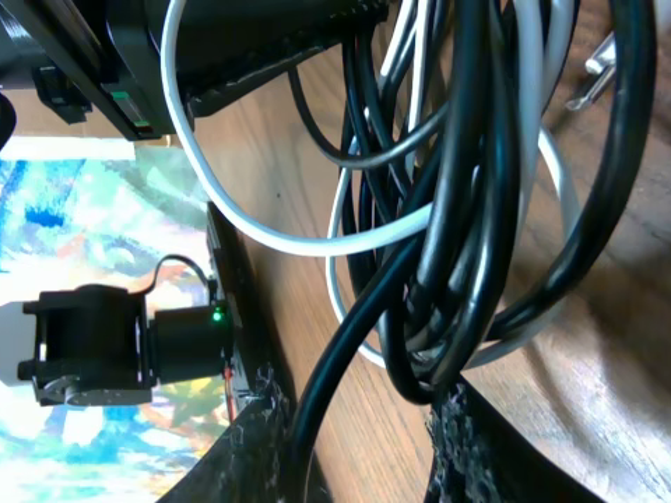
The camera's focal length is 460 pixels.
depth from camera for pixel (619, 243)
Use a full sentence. Measured from the camera, pixel (619, 243) is 9.0 cm away.
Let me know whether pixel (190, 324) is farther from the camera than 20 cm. Yes.
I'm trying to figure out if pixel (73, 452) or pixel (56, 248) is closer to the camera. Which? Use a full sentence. Of pixel (73, 452) and pixel (56, 248), the camera is closer to pixel (56, 248).
